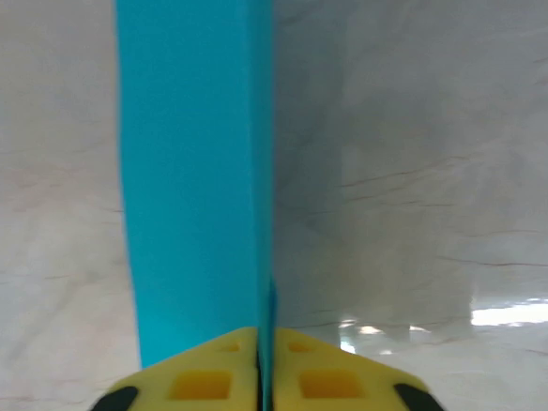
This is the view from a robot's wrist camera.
The surface at column 267, row 66 lies at roughly eleven centimetres from the camera.
The worktop at column 417, row 169 lies at roughly ten centimetres from the camera.
The surface at column 53, row 98 lies at roughly thirteen centimetres from the camera.
The surface at column 108, row 1 lies at roughly eleven centimetres from the camera.
The surface at column 10, row 125 lies at roughly fourteen centimetres from the camera.
The surface at column 19, row 380 lies at roughly sixteen centimetres from the camera.
